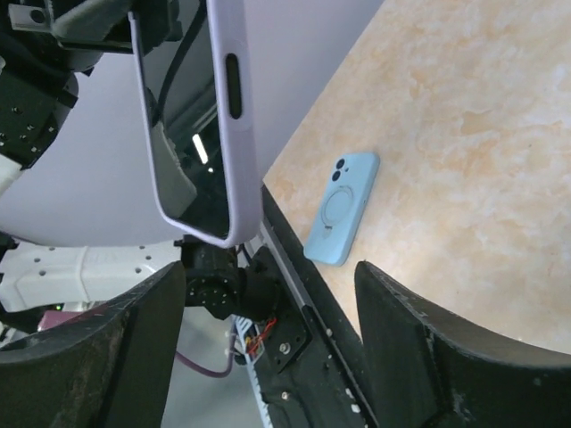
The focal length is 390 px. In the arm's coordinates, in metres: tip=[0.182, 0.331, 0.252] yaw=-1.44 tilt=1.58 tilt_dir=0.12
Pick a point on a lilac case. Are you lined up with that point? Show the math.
Lilac case: at (248, 209)
Where the gripper would land if lowered vertically: (271, 269)
Error right in the image ≈ 0.019 m (as if seen from straight overhead; perspective puts the point's pixel left of the landing spot)
Error up in the image ≈ 0.002 m
Image right, in the arm's axes = (cos(yaw), sin(yaw)) = (cos(-1.44), sin(-1.44)) = (0.130, -0.991)
Image up, in the arm's axes = (-sin(yaw), cos(yaw)) = (0.991, 0.130)
Move = error right · image right + error up · image up = 0.019 · (0.130, -0.991) + 0.002 · (0.991, 0.130) = (0.004, -0.019) m
Goal = tip + move = (0.182, 0.331) + (0.004, -0.019) = (0.186, 0.312) m
Distance to move = √(0.004² + (-0.019)²) = 0.019 m
Lined up (within 0.02 m)? 0.019 < 0.02, so yes
